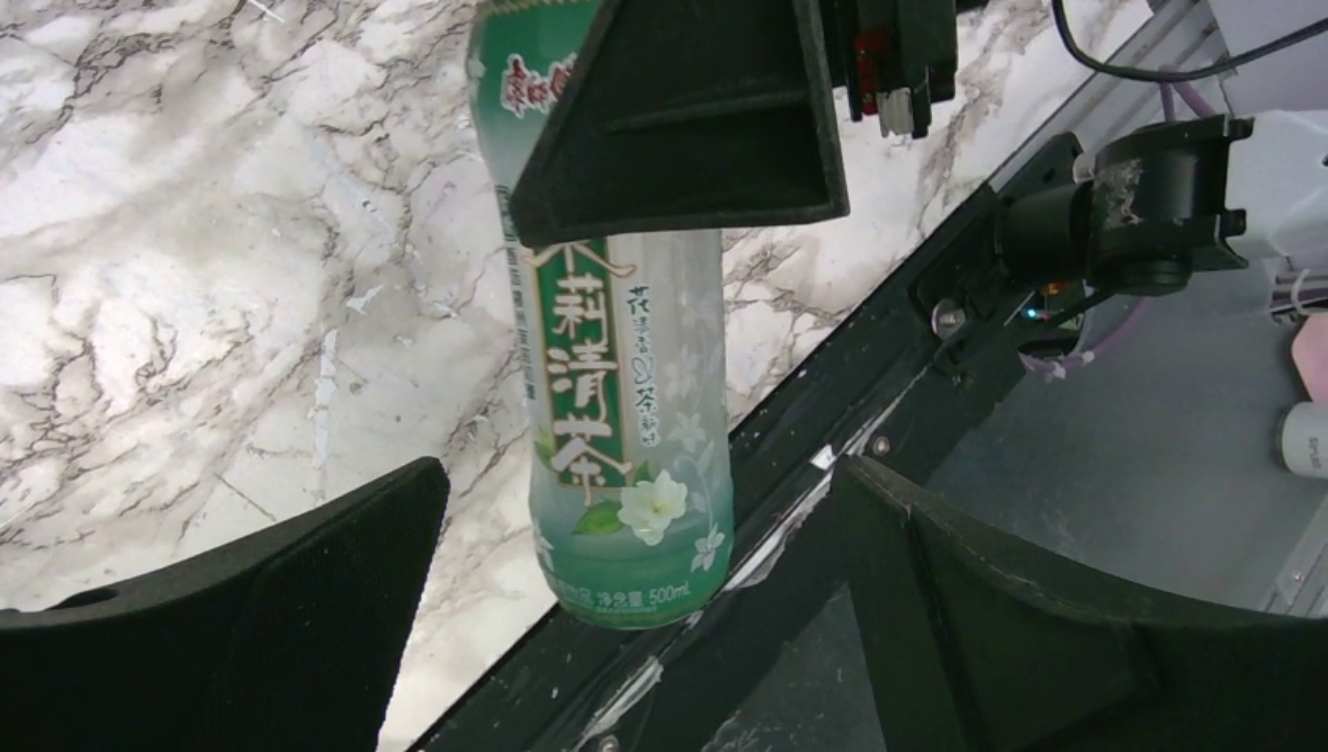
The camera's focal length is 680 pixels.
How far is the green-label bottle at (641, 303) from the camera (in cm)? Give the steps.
Real span: about 5.6 cm
Edge pixels: (516, 321), (721, 292)
Span in pixels = sqrt((721 - 516)^2 + (321 - 292)^2) = 207 px
Depth = focal length * real span / span in pixels = 680 * 5.6 / 207 = 18.4 cm
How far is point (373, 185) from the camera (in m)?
0.31
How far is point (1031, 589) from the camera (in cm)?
7.6
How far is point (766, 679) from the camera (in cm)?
40.6
